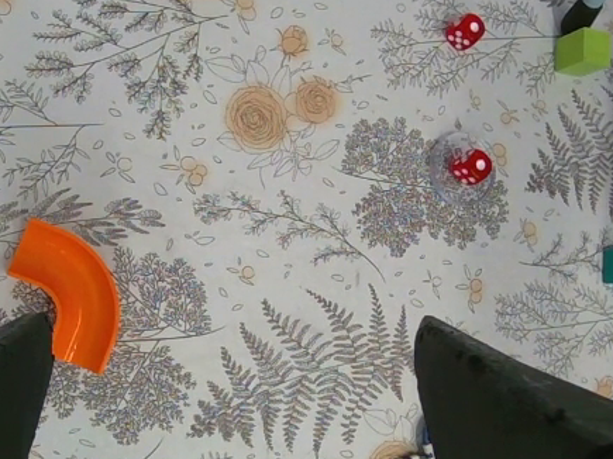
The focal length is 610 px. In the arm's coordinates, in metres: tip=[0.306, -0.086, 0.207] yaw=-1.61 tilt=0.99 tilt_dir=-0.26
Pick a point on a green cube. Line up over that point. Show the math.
Green cube: at (584, 47)
Going straight down, the gripper lands at: (124, 311)
Gap right in the image ≈ 0.311 m
Gap up in the image ≈ 0.180 m
Image right, in the arm's axes = (cos(yaw), sin(yaw)) = (cos(-1.61), sin(-1.61)) = (-0.039, -0.999)
Image up, in the arm's axes = (-sin(yaw), cos(yaw)) = (0.999, -0.039)
Move = gap right · image right + gap up · image up = 0.311 · (-0.039, -0.999) + 0.180 · (0.999, -0.039) = (0.168, -0.318) m
New position = tip + move = (0.306, -0.086) + (0.168, -0.318) = (0.474, -0.404) m
Length of the move = √(0.168² + (-0.318)²) = 0.360 m
Lined up already (within 0.02 m)? 0.360 ≥ 0.02, so no
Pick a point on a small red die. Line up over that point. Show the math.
Small red die: at (468, 166)
Going straight down, the gripper lands at: (124, 311)
Gap right in the image ≈ 0.216 m
Gap up in the image ≈ 0.091 m
Image right, in the arm's axes = (cos(yaw), sin(yaw)) = (cos(-1.61), sin(-1.61)) = (-0.039, -0.999)
Image up, in the arm's axes = (-sin(yaw), cos(yaw)) = (0.999, -0.039)
Move = gap right · image right + gap up · image up = 0.216 · (-0.039, -0.999) + 0.091 · (0.999, -0.039) = (0.082, -0.219) m
New position = tip + move = (0.306, -0.086) + (0.082, -0.219) = (0.388, -0.305) m
Length of the move = √(0.082² + (-0.219)²) = 0.234 m
Lined up already (within 0.02 m)? 0.234 ≥ 0.02, so no
